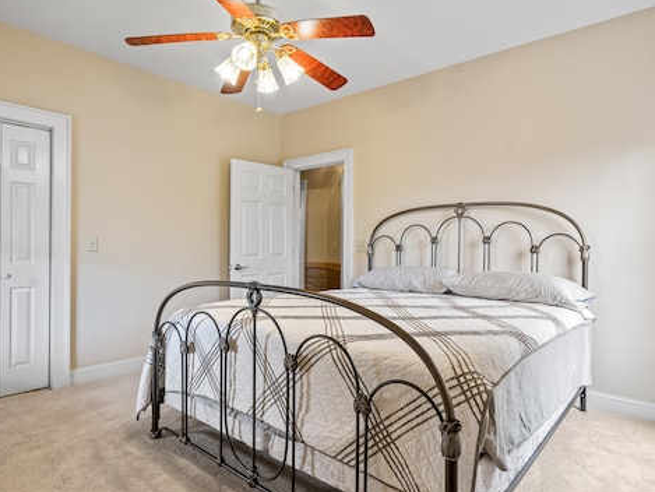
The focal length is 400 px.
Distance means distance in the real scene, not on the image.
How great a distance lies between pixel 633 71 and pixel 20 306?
442 centimetres

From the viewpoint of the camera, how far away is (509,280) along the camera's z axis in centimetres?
247

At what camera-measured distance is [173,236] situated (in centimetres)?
378

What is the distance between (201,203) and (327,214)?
215 cm

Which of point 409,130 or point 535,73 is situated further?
point 409,130

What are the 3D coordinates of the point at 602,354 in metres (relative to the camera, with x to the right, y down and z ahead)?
(1.81, 0.71, 2.54)

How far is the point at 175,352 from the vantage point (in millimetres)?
2133

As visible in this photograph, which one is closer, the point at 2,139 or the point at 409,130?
the point at 2,139

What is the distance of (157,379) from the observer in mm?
2156

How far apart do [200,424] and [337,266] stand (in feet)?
10.7

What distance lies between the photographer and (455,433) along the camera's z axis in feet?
3.44

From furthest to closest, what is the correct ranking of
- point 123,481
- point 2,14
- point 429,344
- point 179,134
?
point 179,134
point 2,14
point 123,481
point 429,344

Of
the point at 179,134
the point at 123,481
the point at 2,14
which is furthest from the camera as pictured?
the point at 179,134

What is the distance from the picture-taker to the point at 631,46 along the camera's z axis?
2.46 meters

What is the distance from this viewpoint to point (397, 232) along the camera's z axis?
363 cm

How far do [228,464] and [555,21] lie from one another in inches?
128

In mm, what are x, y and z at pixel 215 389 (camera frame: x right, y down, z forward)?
(-501, 650, 1865)

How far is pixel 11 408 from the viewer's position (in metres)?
2.72

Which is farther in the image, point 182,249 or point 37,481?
point 182,249

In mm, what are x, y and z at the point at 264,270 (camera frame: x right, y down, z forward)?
(-638, 256, 4237)

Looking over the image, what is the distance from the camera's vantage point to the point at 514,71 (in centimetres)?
295

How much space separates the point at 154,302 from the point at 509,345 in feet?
10.3

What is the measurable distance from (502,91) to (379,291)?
1.79m
